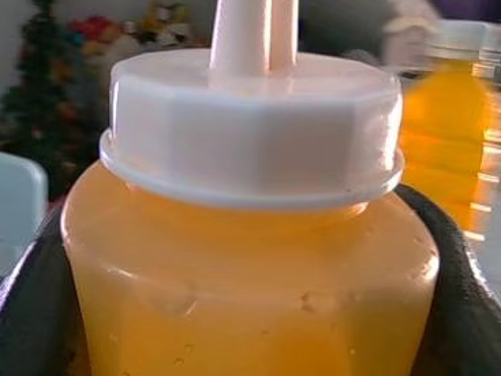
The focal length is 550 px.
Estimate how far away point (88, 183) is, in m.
0.072
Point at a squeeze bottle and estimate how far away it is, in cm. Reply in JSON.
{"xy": [303, 320], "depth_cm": 5.5}
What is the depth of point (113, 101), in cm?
6.6
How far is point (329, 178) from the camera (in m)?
0.058
